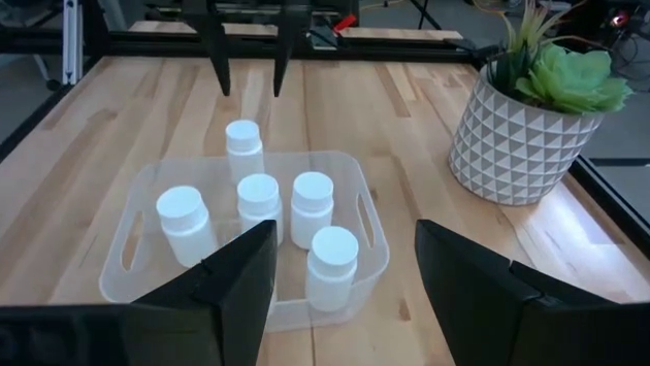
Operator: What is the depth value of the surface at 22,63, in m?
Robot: Approximately 2.242 m.
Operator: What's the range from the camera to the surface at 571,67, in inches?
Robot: Roughly 12.9 in.
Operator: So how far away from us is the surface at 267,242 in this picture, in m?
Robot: Looks like 0.088 m.
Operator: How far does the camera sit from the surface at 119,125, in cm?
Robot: Somewhere near 46.7 cm.
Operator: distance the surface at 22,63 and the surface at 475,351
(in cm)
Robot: About 313.1 cm apart.
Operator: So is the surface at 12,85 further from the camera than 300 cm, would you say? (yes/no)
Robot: no
